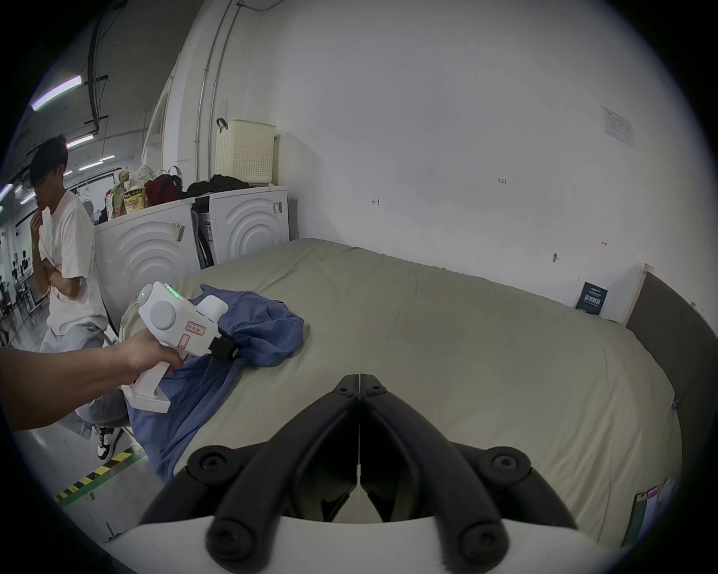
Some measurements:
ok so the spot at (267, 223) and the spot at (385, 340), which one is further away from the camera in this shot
The spot at (267, 223).
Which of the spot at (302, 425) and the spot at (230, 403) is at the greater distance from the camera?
The spot at (230, 403).
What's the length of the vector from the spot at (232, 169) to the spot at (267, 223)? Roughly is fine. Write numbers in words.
Eighteen inches.
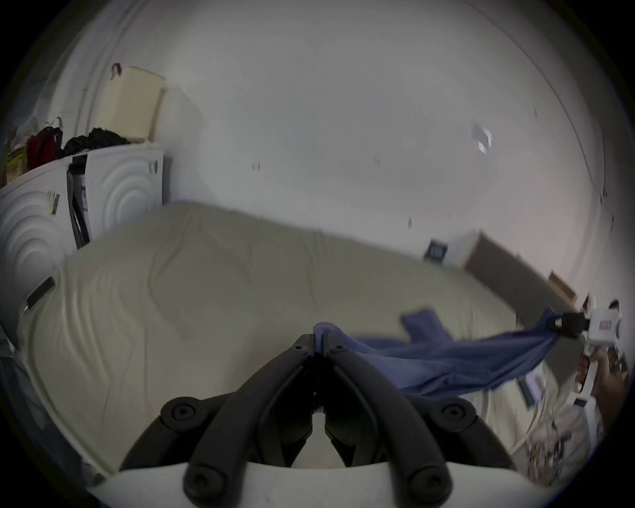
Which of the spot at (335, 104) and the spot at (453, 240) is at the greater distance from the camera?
The spot at (453, 240).
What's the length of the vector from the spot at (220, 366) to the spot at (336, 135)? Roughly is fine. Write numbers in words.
Forty-two inches.
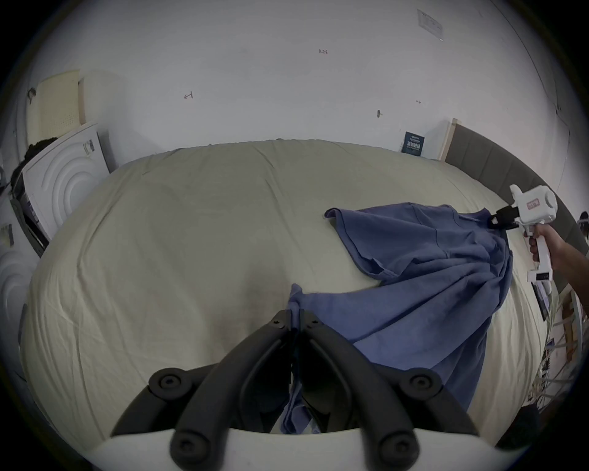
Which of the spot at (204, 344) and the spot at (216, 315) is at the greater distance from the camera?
The spot at (216, 315).
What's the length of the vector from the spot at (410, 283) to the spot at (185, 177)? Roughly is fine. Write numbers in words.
Twenty-one inches.
